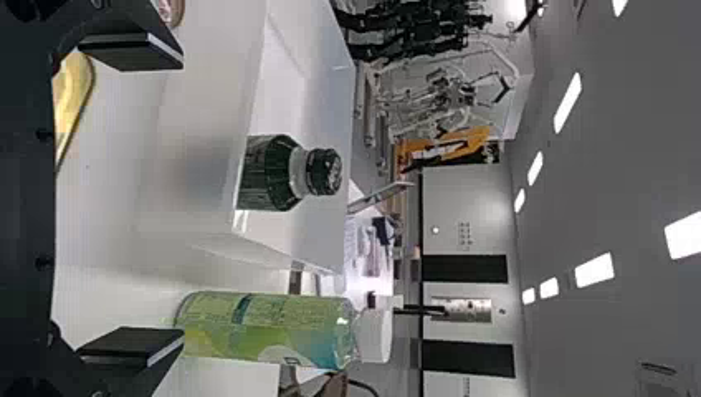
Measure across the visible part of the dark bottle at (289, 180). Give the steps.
True span ~ 5.5 cm
Edge pixels: (288, 208), (292, 141)
Apparent span = sqrt((292 - 288)**2 + (208 - 141)**2) = 67 px
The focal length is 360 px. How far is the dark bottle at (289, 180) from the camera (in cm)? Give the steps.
Distance = focal length * true span / apparent span = 360 * 5.5 / 67 = 29.6 cm
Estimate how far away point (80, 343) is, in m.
0.232
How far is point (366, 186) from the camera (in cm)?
432.0
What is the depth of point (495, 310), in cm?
886.2
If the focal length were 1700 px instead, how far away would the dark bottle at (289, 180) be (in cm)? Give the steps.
Distance = focal length * true span / apparent span = 1700 * 5.5 / 67 = 139.6 cm
